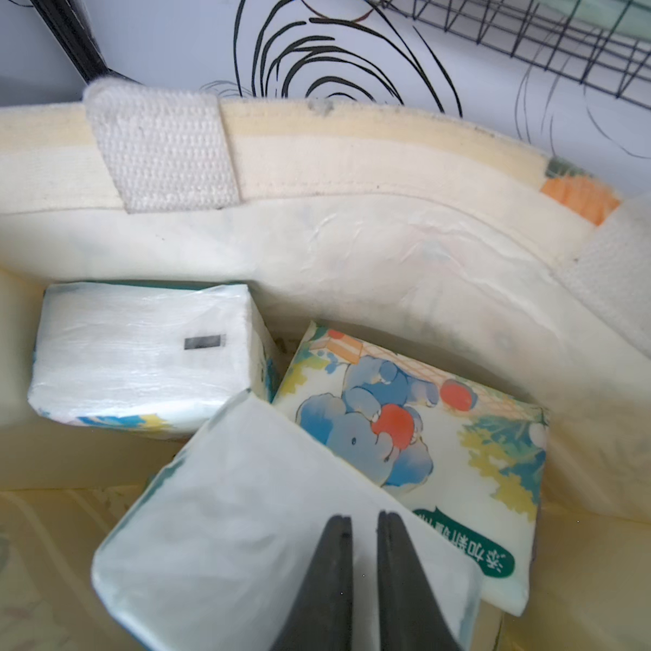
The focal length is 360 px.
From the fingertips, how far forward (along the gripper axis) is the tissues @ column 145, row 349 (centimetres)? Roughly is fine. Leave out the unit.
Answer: 7
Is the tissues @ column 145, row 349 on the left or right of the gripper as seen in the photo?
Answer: left
